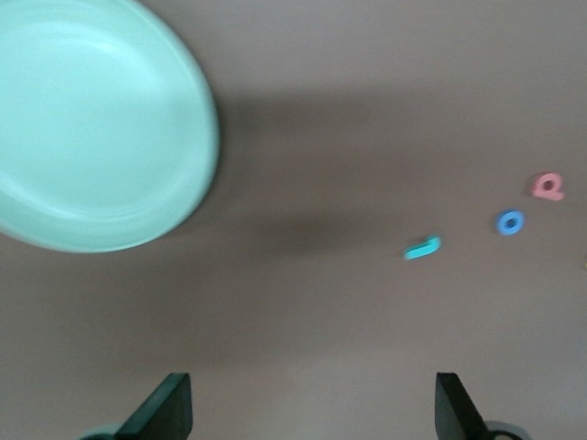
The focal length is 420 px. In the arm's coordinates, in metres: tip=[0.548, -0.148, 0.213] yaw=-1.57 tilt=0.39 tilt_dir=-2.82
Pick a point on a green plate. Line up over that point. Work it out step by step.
Green plate: pixel (107, 132)
Going straight down, the gripper lands at: (293, 185)
Error right in the image: about -0.138 m
Error up in the image: about 0.057 m
Image right, in the arm's axes = (cos(yaw), sin(yaw)) = (cos(-1.57), sin(-1.57)) = (0.001, -1.000)
Image up, in the arm's axes = (-sin(yaw), cos(yaw)) = (1.000, 0.001)
Move = error right * image right + error up * image up = -0.138 * (0.001, -1.000) + 0.057 * (1.000, 0.001) = (0.057, 0.138) m
New position = tip + move = (0.548, -0.148) + (0.057, 0.138) = (0.605, -0.010) m
Length of the move = sqrt(0.057^2 + 0.138^2) = 0.149 m
Lined up to begin with (within 0.02 m)? 0.149 >= 0.02, so no
